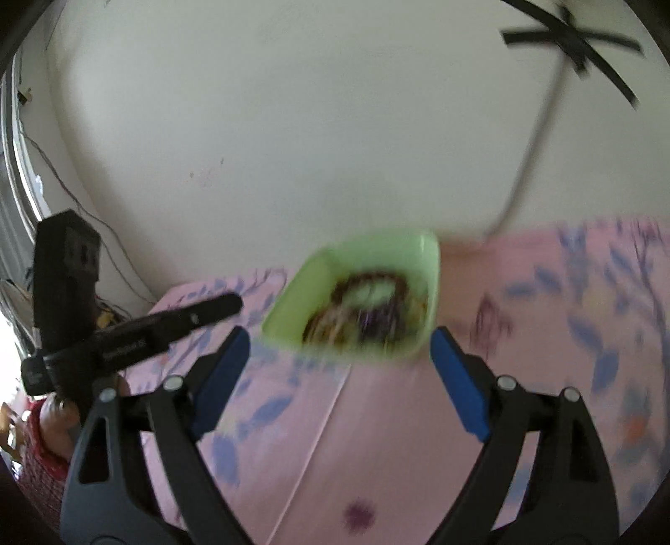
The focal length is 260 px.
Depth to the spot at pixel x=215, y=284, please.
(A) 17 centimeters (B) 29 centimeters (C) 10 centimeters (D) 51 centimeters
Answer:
D
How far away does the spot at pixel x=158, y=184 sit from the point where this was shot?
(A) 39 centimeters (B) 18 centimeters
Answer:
A
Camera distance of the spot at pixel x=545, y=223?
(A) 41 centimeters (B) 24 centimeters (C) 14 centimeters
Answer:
B
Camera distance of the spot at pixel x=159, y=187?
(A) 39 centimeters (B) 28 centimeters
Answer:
A
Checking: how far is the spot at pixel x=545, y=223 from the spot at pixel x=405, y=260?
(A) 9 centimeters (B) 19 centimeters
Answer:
B
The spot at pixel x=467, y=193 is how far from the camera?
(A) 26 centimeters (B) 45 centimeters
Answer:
A
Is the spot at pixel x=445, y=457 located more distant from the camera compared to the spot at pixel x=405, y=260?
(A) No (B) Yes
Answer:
A
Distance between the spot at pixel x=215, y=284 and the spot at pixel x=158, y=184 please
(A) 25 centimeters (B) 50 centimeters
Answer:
A
